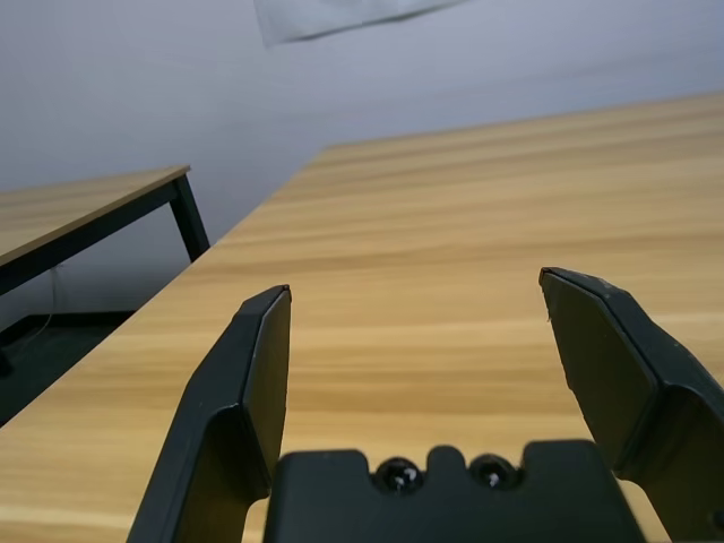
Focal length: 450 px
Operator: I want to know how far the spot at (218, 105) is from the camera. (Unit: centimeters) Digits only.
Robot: 118.8
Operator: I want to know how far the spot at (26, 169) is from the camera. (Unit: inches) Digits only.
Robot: 56.4
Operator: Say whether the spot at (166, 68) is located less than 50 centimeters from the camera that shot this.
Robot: No
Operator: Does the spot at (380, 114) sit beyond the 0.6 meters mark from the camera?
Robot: Yes
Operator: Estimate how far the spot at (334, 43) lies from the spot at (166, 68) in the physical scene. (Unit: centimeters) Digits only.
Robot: 47.4
